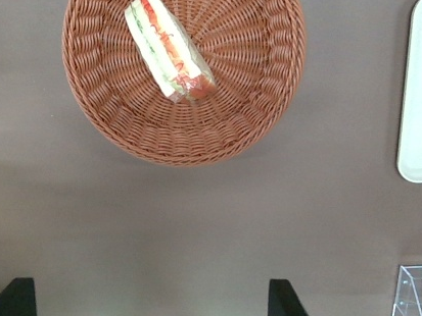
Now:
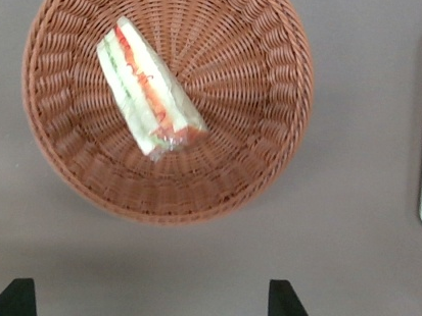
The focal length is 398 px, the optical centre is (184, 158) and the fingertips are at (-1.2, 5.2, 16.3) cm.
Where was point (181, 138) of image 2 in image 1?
[195, 86]
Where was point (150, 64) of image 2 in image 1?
[171, 25]
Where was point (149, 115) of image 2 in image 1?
[170, 66]
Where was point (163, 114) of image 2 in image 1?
[182, 64]
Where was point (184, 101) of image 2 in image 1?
[197, 57]
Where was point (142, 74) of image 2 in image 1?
[164, 33]
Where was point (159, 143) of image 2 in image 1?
[178, 88]
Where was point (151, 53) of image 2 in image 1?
[171, 16]
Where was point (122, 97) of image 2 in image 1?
[146, 52]
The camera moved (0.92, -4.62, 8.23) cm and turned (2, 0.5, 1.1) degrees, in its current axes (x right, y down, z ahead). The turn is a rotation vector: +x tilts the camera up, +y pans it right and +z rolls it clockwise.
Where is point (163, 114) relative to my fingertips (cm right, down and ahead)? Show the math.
In image 1: (182, 64)
Lens distortion: small
Without the rotation = (182, 64) rotated by (-2, -0.5, -1.1) degrees = (177, 79)
Shift in y = 79 − 114 = -35 px
Pixels from centre = 79 − 158 = -79 px
Depth = (focal length × move down − pixels from centre × move ahead) ÷ shift = (398 × (-4.62) − (-79) × 8.23) ÷ (-35) = (-1838.76 − (-650.17)) ÷ (-35) = -1188.59 ÷ (-35) = 34.0 cm
Right of the camera = (x − centre x) × depth ÷ focal length = (163 − 184) × 34.0 ÷ 398 = -1.8 cm
Down from the camera = (y − centre y) × depth ÷ focal length = (114 − 158) × 34.0 ÷ 398 = -3.8 cm
From the fingertips = (right, down, depth) − fingertips = (-1.8, -3.8, 34.0) − (-1.2, 5.2, 16.3) = (-0.6, -9.0, 17.7) cm
If I closed now, would that point be between the fingertips? no
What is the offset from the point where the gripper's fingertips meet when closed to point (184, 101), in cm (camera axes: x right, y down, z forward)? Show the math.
In image 1: (197, 57)
Lens distortion: small
Without the rotation = (197, 57) rotated by (-2, -0.5, -1.1) degrees = (192, 71)
Shift in y = 71 − 101 = -30 px
Pixels from centre = 71 − 158 = -87 px
Depth = (focal length × move down − pixels from centre × move ahead) ÷ shift = (398 × (-4.62) − (-87) × 8.23) ÷ (-30) = (-1838.76 − (-716.01)) ÷ (-30) = -1122.75 ÷ (-30) = 37.4 cm
Right of the camera = (x − centre x) × depth ÷ focal length = (184 − 184) × 37.4 ÷ 398 = 0.0 cm
Down from the camera = (y − centre y) × depth ÷ focal length = (101 − 158) × 37.4 ÷ 398 = -5.4 cm
From the fingertips = (right, down, depth) − fingertips = (0.0, -5.4, 37.4) − (-1.2, 5.2, 16.3) = (1.2, -10.6, 21.1) cm
If I closed now, would that point be between the fingertips? no
